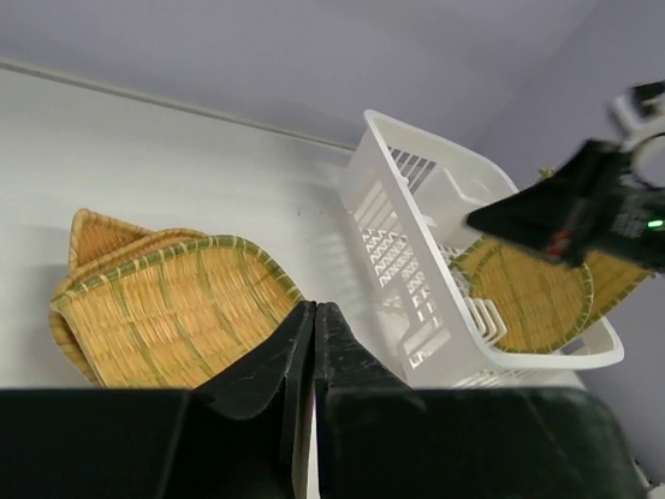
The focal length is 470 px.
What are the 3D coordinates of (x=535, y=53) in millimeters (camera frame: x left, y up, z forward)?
(-396, 381, 914)

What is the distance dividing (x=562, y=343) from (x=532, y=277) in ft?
0.324

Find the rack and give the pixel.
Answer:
(397, 221)

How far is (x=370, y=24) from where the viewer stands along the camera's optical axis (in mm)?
752

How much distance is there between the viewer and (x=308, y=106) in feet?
2.714

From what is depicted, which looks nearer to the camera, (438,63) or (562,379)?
(562,379)

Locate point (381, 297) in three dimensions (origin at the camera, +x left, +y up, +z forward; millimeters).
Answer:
(-68, -67, 653)

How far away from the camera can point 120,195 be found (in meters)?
0.538

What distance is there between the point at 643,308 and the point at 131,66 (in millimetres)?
886

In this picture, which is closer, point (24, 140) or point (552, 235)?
point (552, 235)

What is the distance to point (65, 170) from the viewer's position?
52.1 cm

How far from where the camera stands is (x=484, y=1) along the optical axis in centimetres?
79.2

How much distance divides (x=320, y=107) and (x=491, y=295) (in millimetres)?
434

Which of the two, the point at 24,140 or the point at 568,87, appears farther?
the point at 568,87

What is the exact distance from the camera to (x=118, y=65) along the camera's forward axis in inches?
25.82

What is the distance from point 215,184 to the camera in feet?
2.088

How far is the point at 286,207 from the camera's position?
687mm

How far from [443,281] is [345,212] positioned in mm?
282
